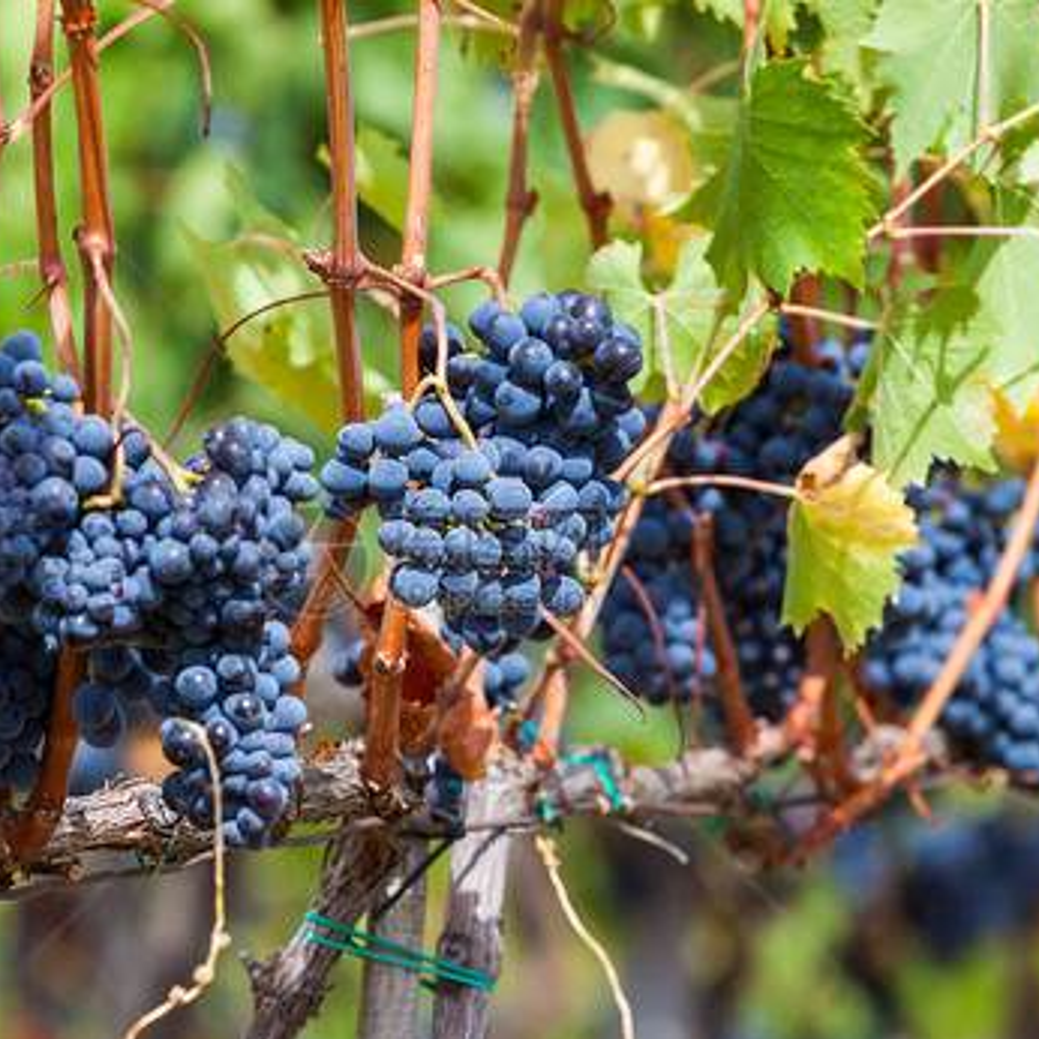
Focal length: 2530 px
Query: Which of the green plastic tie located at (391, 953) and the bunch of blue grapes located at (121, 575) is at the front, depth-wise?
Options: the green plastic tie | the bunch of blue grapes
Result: the bunch of blue grapes
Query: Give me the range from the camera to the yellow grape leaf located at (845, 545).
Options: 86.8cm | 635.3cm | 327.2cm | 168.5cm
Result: 86.8cm
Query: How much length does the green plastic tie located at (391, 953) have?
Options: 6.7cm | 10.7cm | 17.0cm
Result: 6.7cm
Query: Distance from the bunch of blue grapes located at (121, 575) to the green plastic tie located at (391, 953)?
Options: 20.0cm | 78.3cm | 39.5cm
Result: 20.0cm
